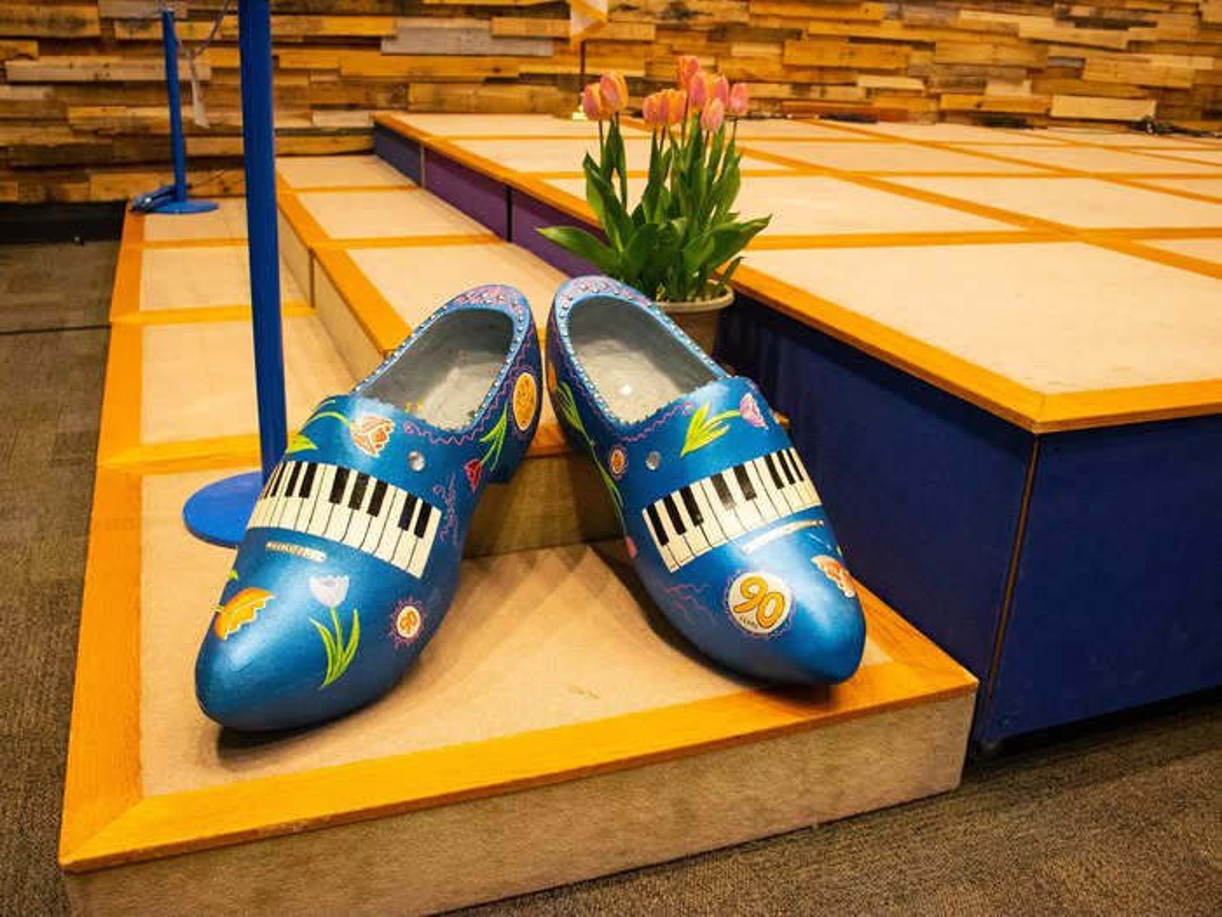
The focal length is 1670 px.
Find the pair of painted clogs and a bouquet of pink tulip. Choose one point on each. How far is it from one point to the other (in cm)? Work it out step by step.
Pair of painted clogs: at (468, 435), depth ≈ 280.4 cm
Bouquet of pink tulip: at (672, 193), depth ≈ 347.4 cm
Difference in the image plane ≈ 63.0 cm
Depth difference = 347.4 − 280.4 = 67.0 cm
Straight-line distance = √(difference in the image plane² + depth difference²) = √(63.0² + 67.0²) = 92.0 cm
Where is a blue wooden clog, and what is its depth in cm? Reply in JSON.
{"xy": [370, 521], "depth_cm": 261.0}
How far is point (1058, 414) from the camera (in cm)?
266.2
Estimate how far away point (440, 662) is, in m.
2.808
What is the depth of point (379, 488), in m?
2.632
